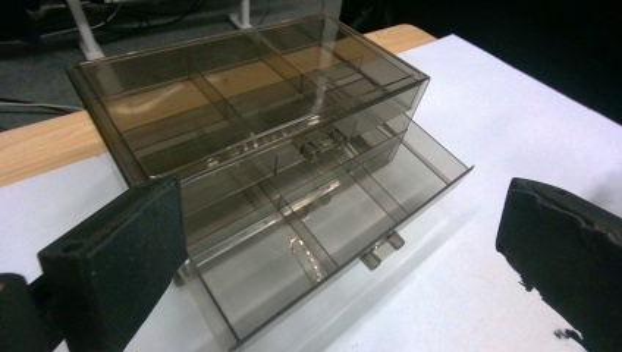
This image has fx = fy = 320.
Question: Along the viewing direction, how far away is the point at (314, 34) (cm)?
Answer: 30.2 centimeters

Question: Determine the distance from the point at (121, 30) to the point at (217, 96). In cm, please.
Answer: 184.4 centimeters

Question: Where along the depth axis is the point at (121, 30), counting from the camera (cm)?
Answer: 165.7 centimeters

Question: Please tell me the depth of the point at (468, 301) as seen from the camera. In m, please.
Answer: 0.253 meters

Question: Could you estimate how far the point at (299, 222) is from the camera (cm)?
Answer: 21.6 centimeters

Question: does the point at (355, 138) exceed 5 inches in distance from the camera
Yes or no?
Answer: yes

